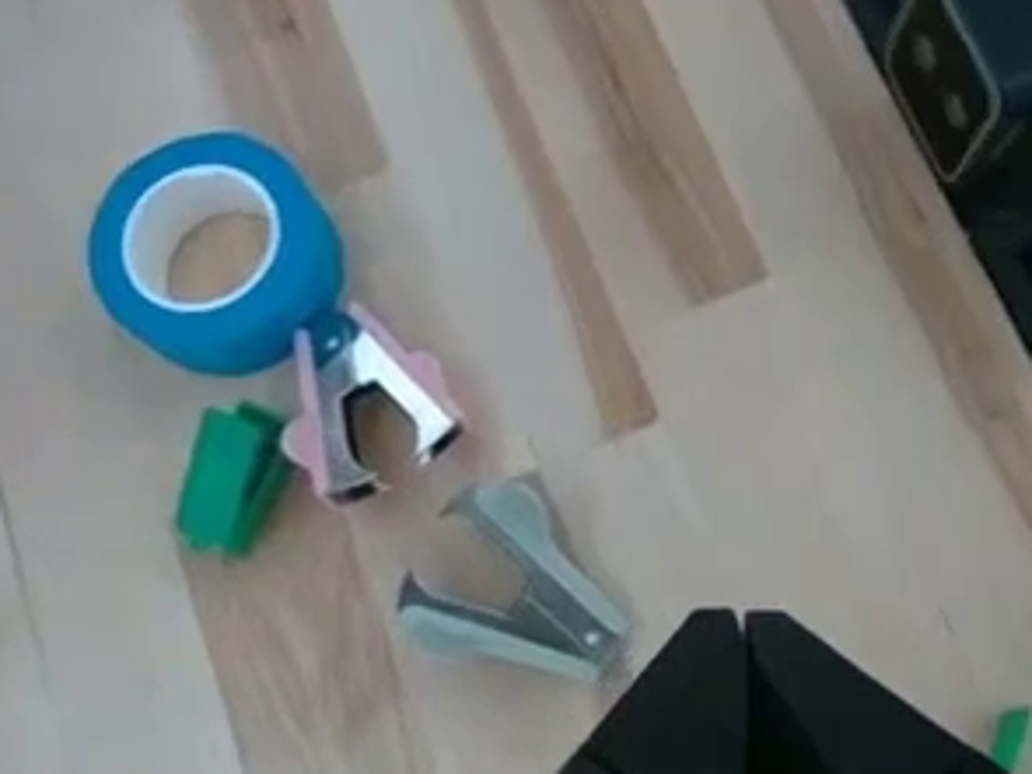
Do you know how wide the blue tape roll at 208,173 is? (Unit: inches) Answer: 2.5 in
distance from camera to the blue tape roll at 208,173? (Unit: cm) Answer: 30.5 cm
